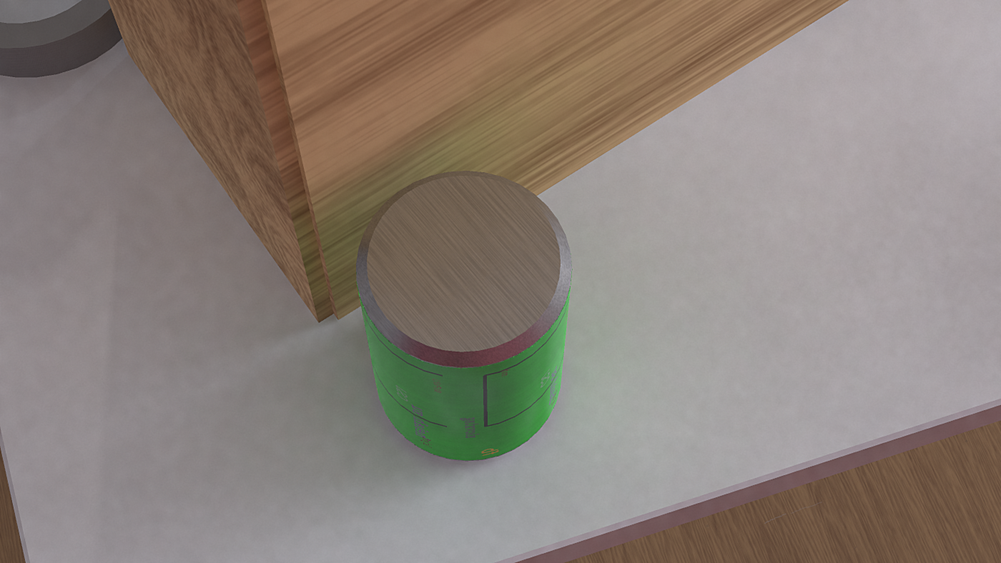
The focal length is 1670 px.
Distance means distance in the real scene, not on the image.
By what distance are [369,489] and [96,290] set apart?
0.467 feet

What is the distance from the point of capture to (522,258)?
0.567 metres

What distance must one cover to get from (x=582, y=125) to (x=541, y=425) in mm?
122

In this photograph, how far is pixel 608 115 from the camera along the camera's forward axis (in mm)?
678

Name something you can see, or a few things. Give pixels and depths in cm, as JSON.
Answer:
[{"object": "can", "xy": [465, 312], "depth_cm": 55.9}]

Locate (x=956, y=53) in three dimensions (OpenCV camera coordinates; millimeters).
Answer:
(199, -100, 728)

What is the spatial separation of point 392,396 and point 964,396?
0.230 meters

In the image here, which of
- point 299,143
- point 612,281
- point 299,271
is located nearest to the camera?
point 299,143

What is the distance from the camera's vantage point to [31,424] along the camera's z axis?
65.9 centimetres

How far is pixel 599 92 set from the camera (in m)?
0.654

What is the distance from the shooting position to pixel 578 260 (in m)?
0.688

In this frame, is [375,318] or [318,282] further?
[318,282]

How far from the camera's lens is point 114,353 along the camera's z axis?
671 mm

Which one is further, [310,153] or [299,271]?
[299,271]

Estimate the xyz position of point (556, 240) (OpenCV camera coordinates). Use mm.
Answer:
(19, -14, 570)

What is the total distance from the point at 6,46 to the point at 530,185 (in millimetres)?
229

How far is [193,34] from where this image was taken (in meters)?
0.554

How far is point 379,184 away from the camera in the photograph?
60.0cm
